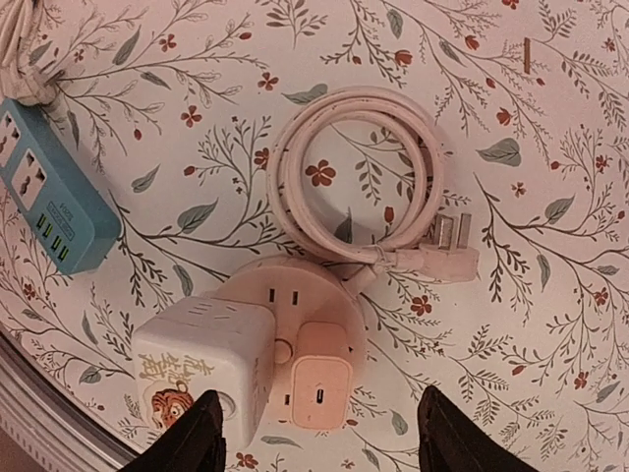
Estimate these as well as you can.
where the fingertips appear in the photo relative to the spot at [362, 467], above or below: above
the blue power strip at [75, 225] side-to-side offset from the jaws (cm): left 15.6
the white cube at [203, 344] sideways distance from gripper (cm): left 4.5
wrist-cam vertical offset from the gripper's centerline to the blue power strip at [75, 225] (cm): up 1.7
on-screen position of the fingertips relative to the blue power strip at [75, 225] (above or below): below
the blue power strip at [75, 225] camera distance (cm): 17.9
